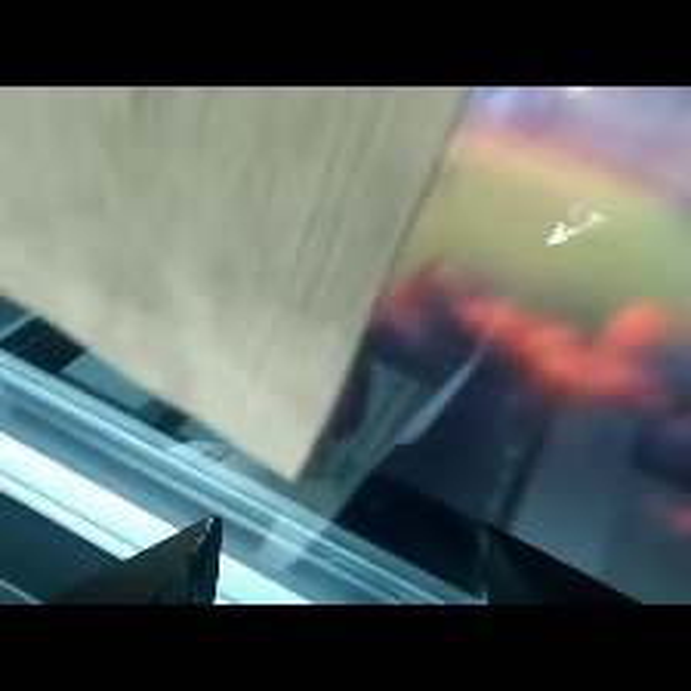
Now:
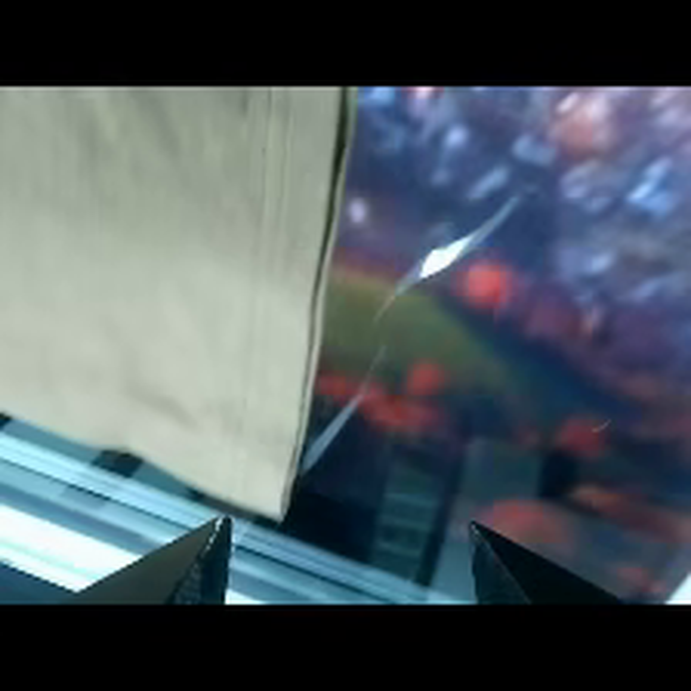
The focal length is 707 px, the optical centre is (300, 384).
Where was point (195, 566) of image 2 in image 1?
on the gripper
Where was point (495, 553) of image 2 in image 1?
on the gripper
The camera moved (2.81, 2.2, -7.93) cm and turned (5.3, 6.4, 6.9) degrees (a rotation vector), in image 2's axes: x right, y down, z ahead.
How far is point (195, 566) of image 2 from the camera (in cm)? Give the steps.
Match in image 1: it moves with the camera, so can't triangulate
Depth: about 16.2 cm
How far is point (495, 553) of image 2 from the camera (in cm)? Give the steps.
Match in image 1: it moves with the camera, so can't triangulate
Depth: about 16.9 cm
